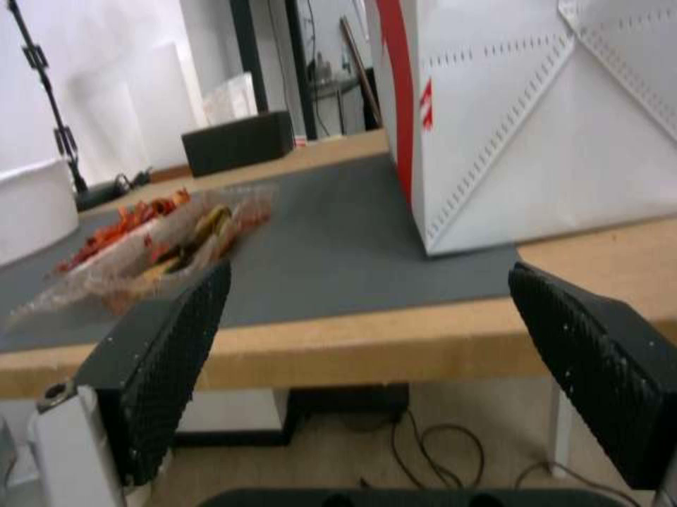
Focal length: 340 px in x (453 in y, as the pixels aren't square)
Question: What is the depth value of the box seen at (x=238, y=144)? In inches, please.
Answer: 30.1

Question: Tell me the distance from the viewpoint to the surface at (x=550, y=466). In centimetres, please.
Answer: 93.2

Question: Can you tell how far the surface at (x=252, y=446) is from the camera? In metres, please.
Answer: 1.228

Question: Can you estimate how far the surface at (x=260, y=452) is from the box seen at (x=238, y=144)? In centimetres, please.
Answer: 82.8

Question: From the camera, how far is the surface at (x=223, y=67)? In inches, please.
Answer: 37.7

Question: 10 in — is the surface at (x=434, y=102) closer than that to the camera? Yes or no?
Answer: yes

